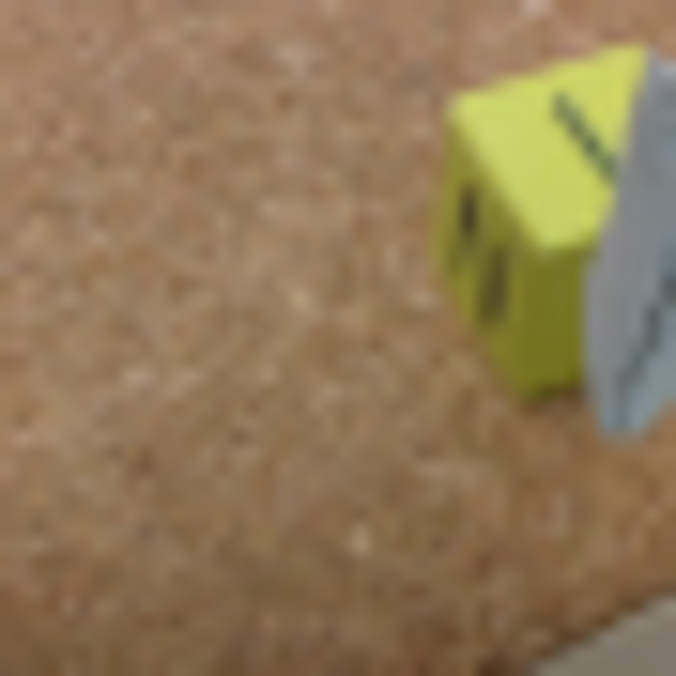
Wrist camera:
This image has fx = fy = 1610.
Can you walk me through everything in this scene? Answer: A yellow-green block with dark markings on its faces sits on a speckled brown surface, toward the upper right. A bluish-grey object with a dark line on it partly covers the block's right side. A flat grey shape pokes into the bottom right corner, and the whole image is rather blurry.
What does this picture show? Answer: It's a blurry close view of a yellow-green block with dark marks, next to a bluish-grey object on a speckled brown surface.
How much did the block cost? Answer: I can't tell its price from a photo.
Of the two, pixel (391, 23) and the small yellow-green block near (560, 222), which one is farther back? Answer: Pixel (391, 23).
